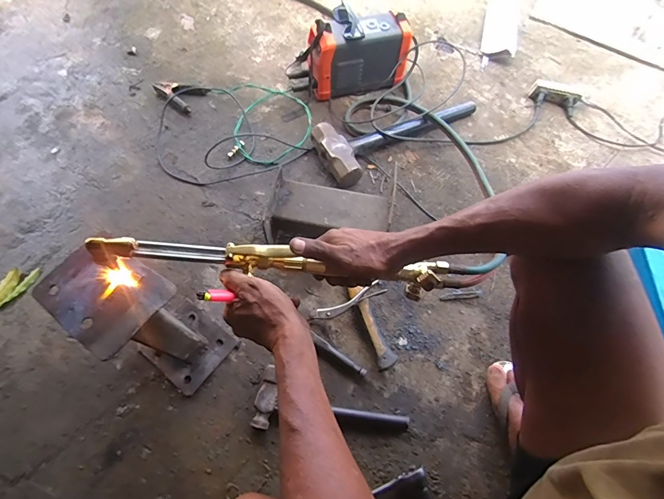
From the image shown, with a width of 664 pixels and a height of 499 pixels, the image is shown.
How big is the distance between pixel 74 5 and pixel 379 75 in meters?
0.965

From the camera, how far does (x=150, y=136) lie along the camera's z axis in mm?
948

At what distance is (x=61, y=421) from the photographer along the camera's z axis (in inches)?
25.95

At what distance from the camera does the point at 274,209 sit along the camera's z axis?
0.747 metres

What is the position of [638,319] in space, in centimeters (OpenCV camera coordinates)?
(30.4, 6.9, 37.8)

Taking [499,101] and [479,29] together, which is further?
[479,29]

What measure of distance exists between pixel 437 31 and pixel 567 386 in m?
1.094

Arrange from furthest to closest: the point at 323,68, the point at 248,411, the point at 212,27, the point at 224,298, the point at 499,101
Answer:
the point at 212,27 → the point at 499,101 → the point at 323,68 → the point at 248,411 → the point at 224,298

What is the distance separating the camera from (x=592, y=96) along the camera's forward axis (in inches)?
41.82

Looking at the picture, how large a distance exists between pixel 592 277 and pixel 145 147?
945mm

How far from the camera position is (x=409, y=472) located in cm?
60.0

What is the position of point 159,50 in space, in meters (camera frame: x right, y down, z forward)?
(-0.484, -0.559, 1.076)

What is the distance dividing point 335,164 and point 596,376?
0.615 meters

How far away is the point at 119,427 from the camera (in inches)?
25.86

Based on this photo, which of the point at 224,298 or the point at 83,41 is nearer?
the point at 224,298

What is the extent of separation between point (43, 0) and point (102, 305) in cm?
119.4

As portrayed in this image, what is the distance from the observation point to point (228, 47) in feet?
3.589

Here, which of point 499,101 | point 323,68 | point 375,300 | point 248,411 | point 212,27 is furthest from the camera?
point 212,27

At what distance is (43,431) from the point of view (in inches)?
25.61

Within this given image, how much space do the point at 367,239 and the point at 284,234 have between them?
0.394 m

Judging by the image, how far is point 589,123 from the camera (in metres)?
0.999

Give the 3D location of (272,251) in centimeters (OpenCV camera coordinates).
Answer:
(-7.1, 0.3, 46.0)

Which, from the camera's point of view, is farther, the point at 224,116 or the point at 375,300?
the point at 224,116
